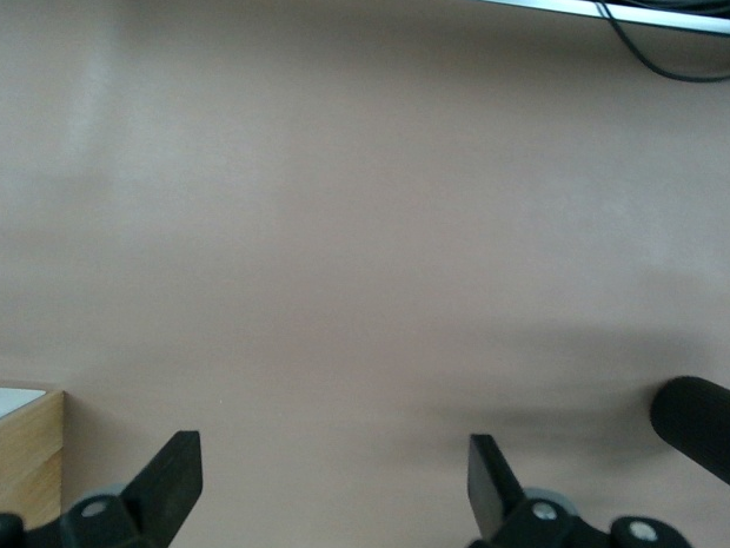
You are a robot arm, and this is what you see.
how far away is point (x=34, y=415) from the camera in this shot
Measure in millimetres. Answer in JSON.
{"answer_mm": 510}

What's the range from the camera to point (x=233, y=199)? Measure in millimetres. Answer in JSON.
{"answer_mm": 544}

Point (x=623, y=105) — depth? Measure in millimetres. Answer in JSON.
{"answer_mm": 547}

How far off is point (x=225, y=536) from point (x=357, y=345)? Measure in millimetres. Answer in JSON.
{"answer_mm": 306}

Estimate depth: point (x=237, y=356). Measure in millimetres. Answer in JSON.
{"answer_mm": 563}

